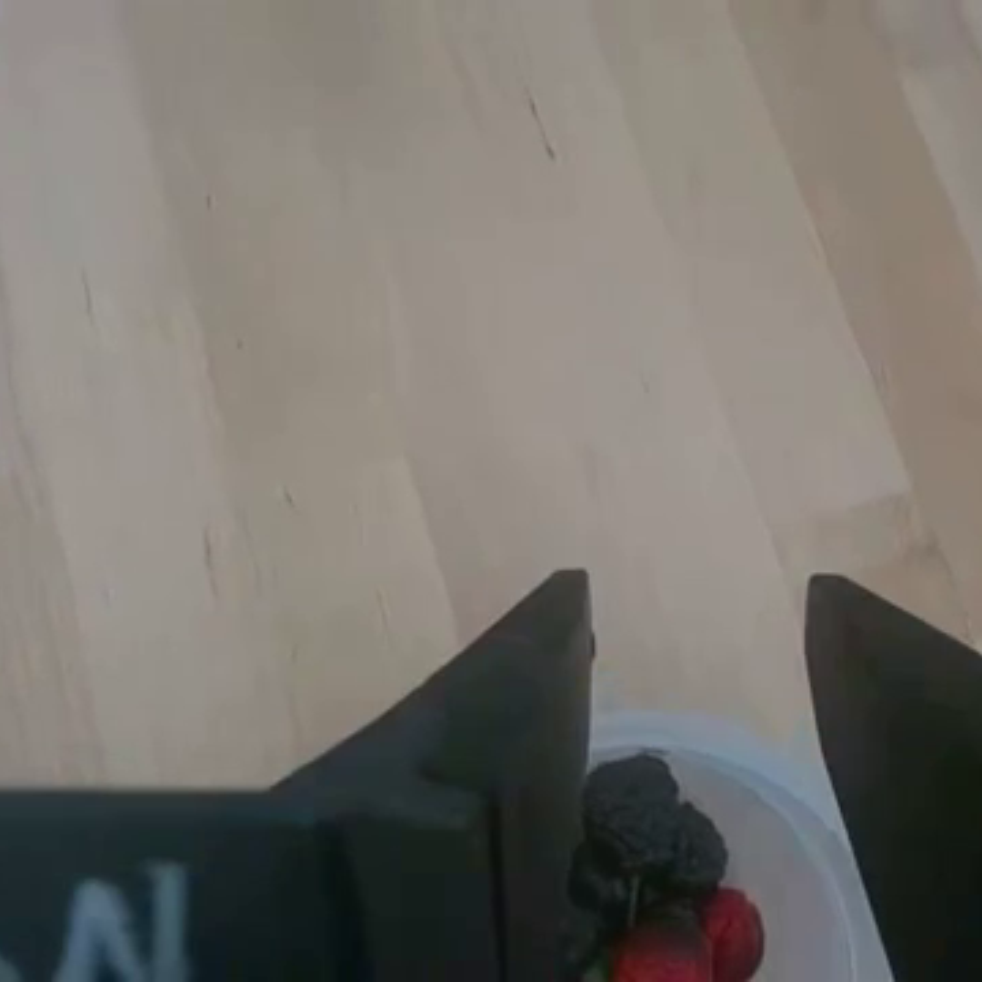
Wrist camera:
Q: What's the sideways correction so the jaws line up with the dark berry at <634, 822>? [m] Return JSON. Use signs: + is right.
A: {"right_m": -0.008}
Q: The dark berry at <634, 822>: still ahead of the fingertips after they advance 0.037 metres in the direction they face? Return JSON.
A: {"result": true}
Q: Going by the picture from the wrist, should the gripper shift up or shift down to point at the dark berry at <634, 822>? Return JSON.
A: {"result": "down"}
